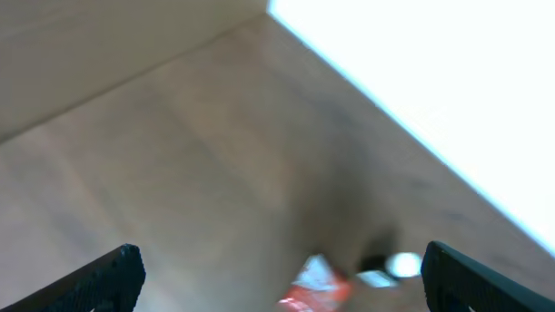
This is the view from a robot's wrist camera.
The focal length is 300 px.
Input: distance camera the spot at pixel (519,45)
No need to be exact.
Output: 17 inches.
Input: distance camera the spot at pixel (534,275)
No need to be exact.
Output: 21 inches.
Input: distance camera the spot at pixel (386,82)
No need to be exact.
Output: 24 inches.
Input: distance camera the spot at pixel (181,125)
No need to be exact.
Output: 21 inches.
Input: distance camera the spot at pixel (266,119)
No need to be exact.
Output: 23 inches.
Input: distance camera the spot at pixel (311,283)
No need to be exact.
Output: 17 inches.
